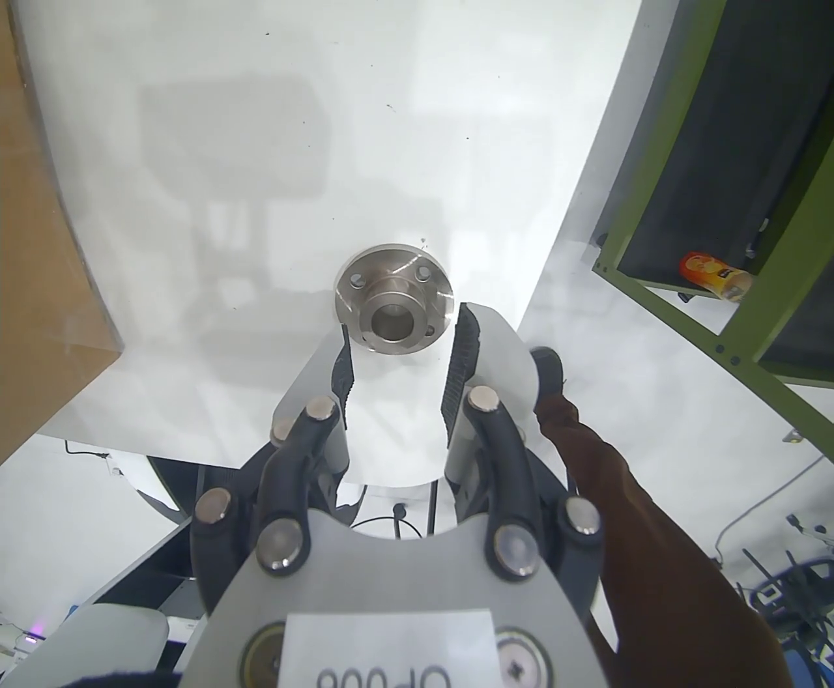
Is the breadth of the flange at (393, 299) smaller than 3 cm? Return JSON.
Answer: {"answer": false}
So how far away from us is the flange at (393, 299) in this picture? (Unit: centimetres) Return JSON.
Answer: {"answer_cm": 13}
